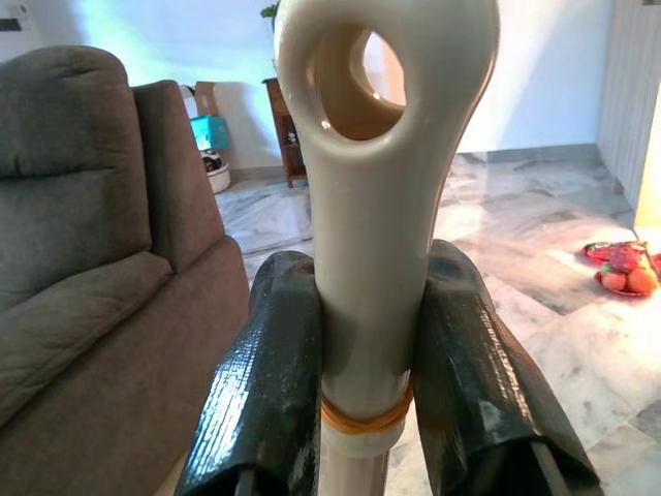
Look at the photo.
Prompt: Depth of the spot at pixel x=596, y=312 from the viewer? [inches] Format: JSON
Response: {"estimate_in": 47.1}

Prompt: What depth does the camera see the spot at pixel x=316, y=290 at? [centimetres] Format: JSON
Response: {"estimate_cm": 7.9}

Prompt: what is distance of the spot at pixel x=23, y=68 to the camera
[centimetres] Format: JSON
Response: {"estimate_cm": 75.1}

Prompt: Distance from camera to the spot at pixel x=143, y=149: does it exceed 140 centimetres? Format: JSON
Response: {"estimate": false}

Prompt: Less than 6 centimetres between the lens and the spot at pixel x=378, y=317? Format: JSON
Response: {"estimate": false}

